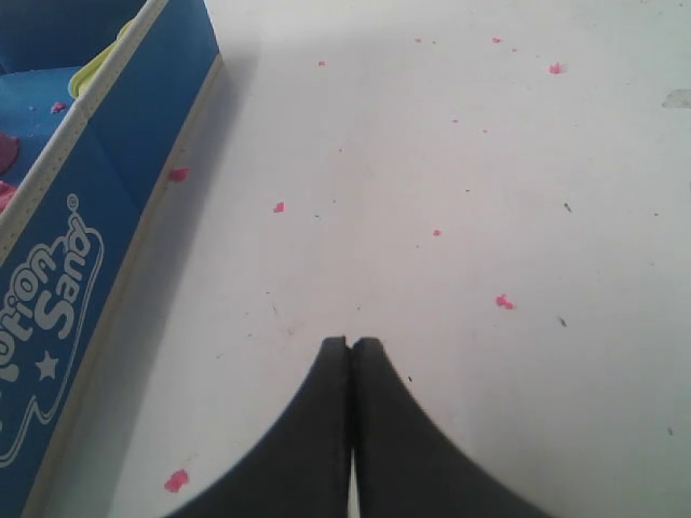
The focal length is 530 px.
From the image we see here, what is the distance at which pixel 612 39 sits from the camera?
42.3 centimetres

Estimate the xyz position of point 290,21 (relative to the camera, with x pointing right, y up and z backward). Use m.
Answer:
(-0.051, 0.207, -0.517)

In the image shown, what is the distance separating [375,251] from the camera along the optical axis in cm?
30.2

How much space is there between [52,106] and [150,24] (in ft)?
0.55

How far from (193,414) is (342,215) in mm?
141

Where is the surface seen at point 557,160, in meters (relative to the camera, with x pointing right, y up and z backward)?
(0.134, 0.047, -0.335)

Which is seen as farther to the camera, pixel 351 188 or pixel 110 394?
pixel 351 188

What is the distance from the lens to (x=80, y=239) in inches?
10.43

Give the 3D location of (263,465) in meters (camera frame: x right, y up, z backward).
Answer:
(-0.010, -0.030, -0.070)

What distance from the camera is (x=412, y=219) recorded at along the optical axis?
316 mm

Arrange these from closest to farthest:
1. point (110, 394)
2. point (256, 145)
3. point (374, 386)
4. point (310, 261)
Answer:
1. point (374, 386)
2. point (110, 394)
3. point (310, 261)
4. point (256, 145)

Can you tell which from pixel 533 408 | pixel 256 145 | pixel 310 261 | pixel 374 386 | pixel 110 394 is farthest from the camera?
pixel 256 145

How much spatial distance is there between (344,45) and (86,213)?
284 millimetres

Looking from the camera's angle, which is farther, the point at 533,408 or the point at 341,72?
the point at 341,72

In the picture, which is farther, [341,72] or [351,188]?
[341,72]

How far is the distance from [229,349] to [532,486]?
0.493 ft

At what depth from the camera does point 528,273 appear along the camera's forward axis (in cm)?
27.9

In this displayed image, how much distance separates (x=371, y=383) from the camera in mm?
93

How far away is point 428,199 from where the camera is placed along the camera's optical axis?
327mm

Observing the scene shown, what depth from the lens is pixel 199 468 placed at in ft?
0.76

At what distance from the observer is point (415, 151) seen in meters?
0.36

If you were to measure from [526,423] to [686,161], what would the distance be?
201mm

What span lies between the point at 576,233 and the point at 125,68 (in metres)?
0.27
